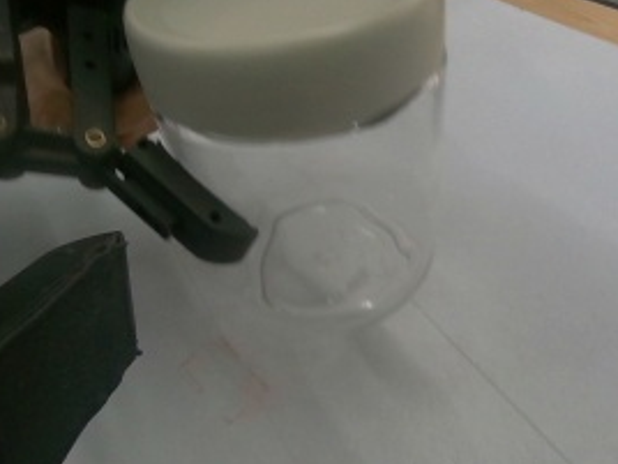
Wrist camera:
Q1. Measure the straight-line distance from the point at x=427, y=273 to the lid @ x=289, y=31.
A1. Around 19.6 cm.

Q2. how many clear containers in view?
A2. Just one.

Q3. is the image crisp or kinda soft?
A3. It's fairly soft and a bit grainy, with no really crisp detail.

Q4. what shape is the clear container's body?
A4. It's roughly cylindrical with a rounded bottom edge.

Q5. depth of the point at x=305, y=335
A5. Around 25.9 cm.

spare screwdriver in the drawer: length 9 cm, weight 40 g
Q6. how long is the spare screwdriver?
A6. The spare screwdriver is 9 cm long.

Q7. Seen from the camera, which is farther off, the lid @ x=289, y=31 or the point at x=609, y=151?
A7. The point at x=609, y=151.

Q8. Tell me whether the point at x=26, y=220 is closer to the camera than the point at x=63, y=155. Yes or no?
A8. No.

